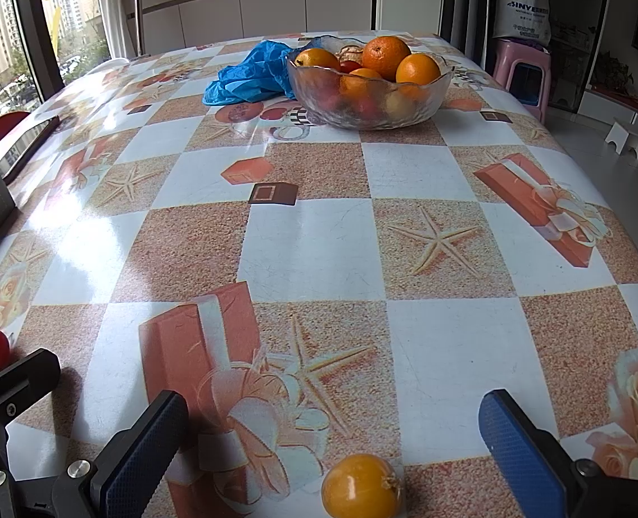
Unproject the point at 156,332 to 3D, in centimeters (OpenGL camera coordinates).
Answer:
(-6.9, -3.0, -13.2)

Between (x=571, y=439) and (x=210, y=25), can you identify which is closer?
(x=571, y=439)

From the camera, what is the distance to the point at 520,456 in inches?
2.71

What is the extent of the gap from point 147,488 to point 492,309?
0.143 m

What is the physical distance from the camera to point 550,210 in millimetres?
174

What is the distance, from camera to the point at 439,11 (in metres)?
1.124

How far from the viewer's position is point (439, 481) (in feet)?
0.294

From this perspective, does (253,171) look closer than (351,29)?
Yes

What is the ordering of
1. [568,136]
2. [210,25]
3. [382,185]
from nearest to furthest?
[382,185] → [210,25] → [568,136]

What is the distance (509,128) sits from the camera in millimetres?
239

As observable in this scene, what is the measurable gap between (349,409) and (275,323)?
0.148 ft

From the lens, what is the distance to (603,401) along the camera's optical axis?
0.317 ft

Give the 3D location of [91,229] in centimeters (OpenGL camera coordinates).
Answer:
(-14.2, 2.2, -18.3)

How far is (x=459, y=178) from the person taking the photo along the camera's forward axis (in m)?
0.199

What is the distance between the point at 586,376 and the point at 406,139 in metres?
0.192

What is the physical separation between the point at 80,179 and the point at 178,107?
126 millimetres

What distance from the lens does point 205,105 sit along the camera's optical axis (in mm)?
296

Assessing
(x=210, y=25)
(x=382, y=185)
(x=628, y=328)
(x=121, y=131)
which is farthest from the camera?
(x=210, y=25)

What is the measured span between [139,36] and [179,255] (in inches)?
64.77

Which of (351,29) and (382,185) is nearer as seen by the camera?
(382,185)

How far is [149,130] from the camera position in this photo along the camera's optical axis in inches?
10.70

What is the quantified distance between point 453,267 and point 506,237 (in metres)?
0.041

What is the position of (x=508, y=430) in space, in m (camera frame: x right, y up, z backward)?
(0.054, -0.048, -0.079)
